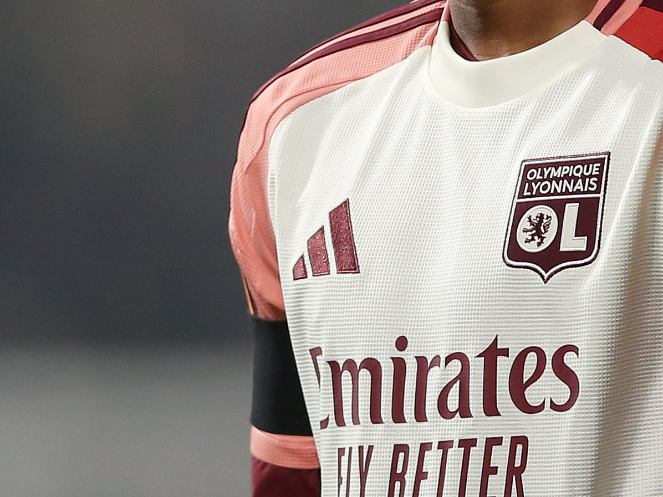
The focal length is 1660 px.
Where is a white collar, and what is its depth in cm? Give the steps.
Pixel: (505, 67)
Endpoints: (432, 82), (606, 37)
Size in the image = √((606 − 432)² + (82 − 37)²) = 180 px
Real size ≈ 12.6 cm
Distance = focal length × real size ÷ size in the image = 1660 × 12.6 ÷ 180 = 116.2 cm
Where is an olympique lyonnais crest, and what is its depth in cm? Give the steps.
Pixel: (557, 214)
Endpoints: (532, 269), (584, 154)
Size in the image = √((584 − 532)² + (269 − 154)²) = 126 px
Real size ≈ 8.3 cm
Distance = focal length × real size ÷ size in the image = 1660 × 8.3 ÷ 126 = 109.3 cm
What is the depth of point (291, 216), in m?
1.236
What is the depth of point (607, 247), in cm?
107.4
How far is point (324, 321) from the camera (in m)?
1.195
